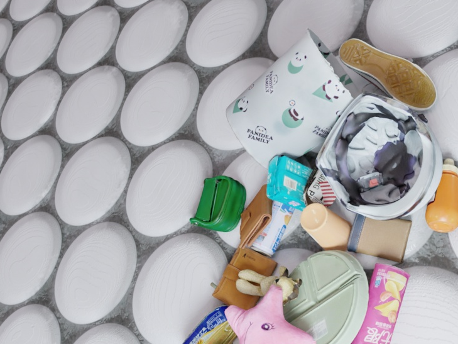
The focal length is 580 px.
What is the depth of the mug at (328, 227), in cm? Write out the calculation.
Edge pixels: (301, 212), (347, 244)
Actual span parallel to the image plane: about 11.3 cm
Span in the image = sqrt((347 - 301)^2 + (244 - 212)^2) = 56 px
Distance = focal length * actual span / span in the image = 580 * 11.3 / 56 = 117.0 cm
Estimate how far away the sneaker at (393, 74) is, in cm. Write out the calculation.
Edge pixels: (340, 47), (436, 98)
Actual span parallel to the image plane: about 23.9 cm
Span in the image = sqrt((436 - 340)^2 + (98 - 47)^2) = 109 px
Distance = focal length * actual span / span in the image = 580 * 23.9 / 109 = 127.2 cm
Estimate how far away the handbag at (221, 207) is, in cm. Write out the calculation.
Edge pixels: (230, 177), (210, 230)
Actual span parallel to the image plane: about 13.2 cm
Span in the image = sqrt((230 - 210)^2 + (230 - 177)^2) = 57 px
Distance = focal length * actual span / span in the image = 580 * 13.2 / 57 = 134.3 cm
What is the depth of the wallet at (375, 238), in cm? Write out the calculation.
Edge pixels: (351, 229), (407, 242)
Actual span parallel to the image plane: about 11.5 cm
Span in the image = sqrt((407 - 351)^2 + (242 - 229)^2) = 57 px
Distance = focal length * actual span / span in the image = 580 * 11.5 / 57 = 117.0 cm
